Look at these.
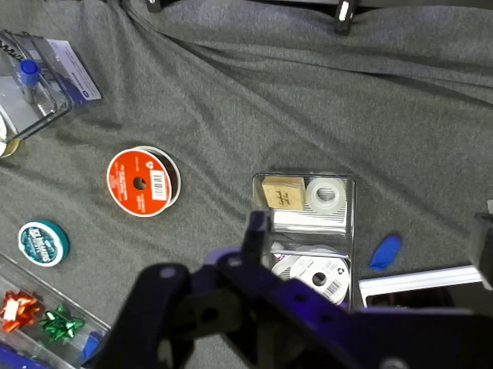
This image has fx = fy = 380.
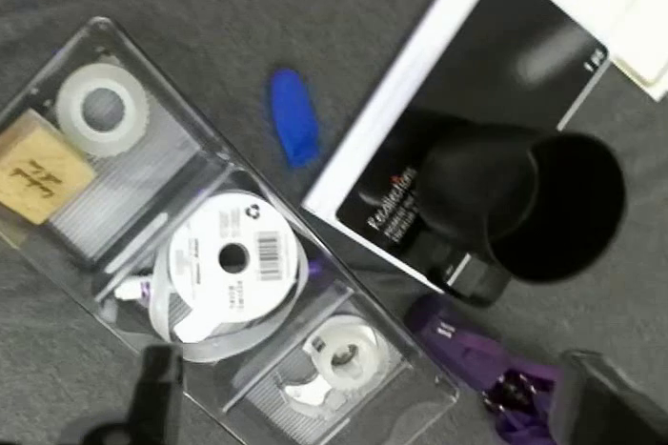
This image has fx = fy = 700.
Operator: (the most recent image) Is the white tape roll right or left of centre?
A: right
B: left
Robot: B
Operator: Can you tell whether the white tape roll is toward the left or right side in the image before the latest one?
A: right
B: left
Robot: A
